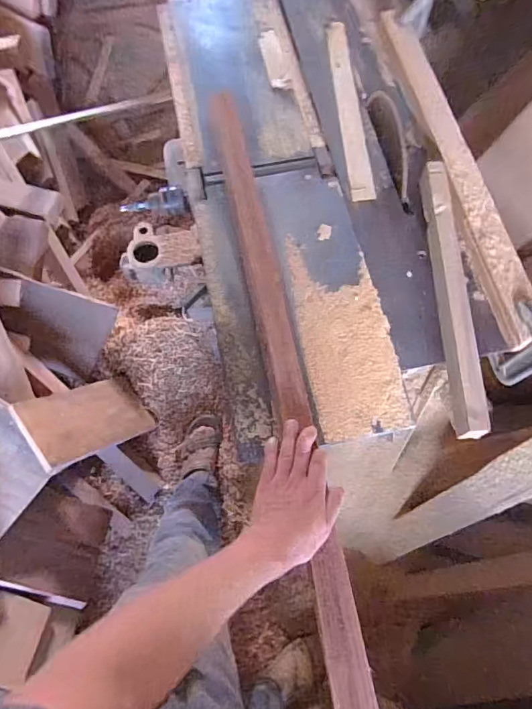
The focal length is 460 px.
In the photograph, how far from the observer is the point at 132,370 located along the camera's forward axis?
1.264 meters

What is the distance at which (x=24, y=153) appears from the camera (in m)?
1.446

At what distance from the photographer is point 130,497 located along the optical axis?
121.5 centimetres

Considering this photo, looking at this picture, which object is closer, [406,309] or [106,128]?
[406,309]

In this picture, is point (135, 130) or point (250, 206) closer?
point (250, 206)

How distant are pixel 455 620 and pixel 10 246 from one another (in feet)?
4.700

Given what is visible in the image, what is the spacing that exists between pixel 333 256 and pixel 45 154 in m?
1.311

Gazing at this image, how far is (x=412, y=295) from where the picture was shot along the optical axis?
2.439 feet

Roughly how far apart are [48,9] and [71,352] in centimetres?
127.8

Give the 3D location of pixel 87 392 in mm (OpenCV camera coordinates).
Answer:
(-460, 98, 1192)

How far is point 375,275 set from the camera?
761 mm

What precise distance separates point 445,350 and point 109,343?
90.0 cm

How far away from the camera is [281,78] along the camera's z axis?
0.924 m

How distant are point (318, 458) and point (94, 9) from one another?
2.399 m

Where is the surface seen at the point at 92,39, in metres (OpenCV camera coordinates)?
(-0.770, -1.399, 2.056)

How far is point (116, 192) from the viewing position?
4.881 feet

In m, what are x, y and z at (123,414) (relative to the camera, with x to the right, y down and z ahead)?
(-0.378, 0.159, 1.229)

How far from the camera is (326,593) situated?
21.88 inches

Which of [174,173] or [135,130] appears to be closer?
[174,173]

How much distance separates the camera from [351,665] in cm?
53.1

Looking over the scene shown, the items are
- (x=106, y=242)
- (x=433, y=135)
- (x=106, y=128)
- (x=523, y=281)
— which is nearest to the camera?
(x=523, y=281)

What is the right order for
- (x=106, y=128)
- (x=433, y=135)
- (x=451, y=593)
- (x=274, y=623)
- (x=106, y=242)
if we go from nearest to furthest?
(x=433, y=135), (x=451, y=593), (x=274, y=623), (x=106, y=242), (x=106, y=128)

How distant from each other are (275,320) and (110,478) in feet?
2.554
